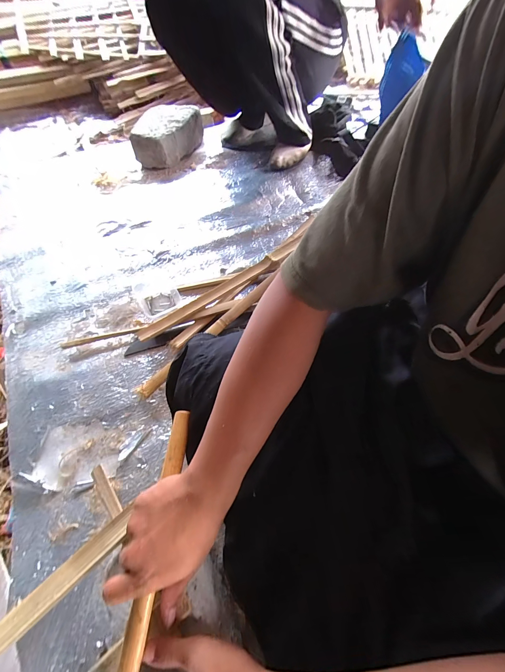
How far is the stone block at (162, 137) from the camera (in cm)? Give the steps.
Endpoints: (129, 137), (203, 137)
Real size ≈ 23.2 cm
Size in pixels = 203 - 129 = 74 px
Focal length ≈ 280 px
Distance = focal length × real size / size in pixels = 280 × 23.2 / 74 = 87.8 cm
